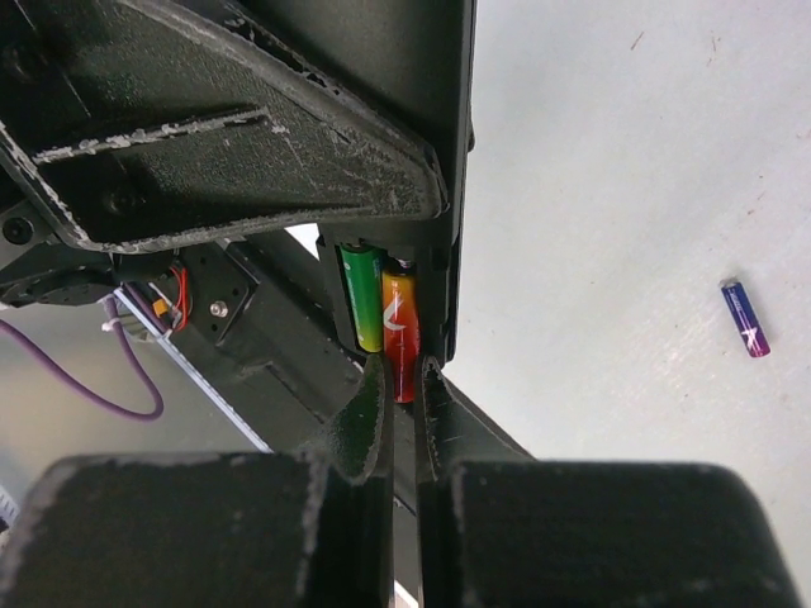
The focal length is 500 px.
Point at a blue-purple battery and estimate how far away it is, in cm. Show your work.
Position in the image: (733, 291)
Edge pixels: (729, 280), (762, 357)
Apparent span = √((762 - 729)² + (357 - 280)²) = 84 px
Real span ≈ 4.6 cm
Depth = focal length · real span / apparent span = 500 · 4.6 / 84 = 27.4 cm
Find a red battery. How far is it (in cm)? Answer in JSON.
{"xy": [401, 322], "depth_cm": 13.7}
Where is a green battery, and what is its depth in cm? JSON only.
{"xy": [361, 260], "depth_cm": 12.6}
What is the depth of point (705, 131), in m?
0.27
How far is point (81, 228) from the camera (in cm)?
10.8
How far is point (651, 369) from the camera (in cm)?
30.4
